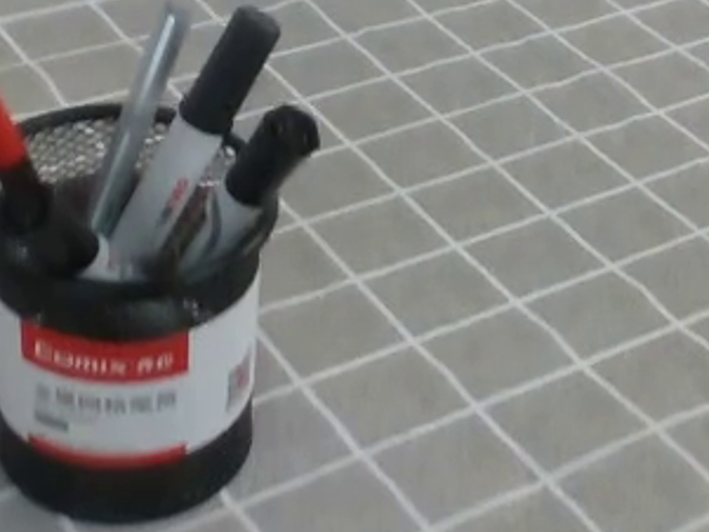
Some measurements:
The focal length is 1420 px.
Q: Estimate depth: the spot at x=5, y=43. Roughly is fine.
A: 654 mm
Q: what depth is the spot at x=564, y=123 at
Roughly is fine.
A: 640 mm
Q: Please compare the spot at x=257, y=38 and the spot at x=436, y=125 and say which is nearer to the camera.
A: the spot at x=257, y=38
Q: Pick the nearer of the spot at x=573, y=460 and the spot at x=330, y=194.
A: the spot at x=573, y=460
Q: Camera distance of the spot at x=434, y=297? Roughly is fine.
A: 538 mm
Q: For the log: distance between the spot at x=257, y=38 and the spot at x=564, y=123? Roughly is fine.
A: 264 mm
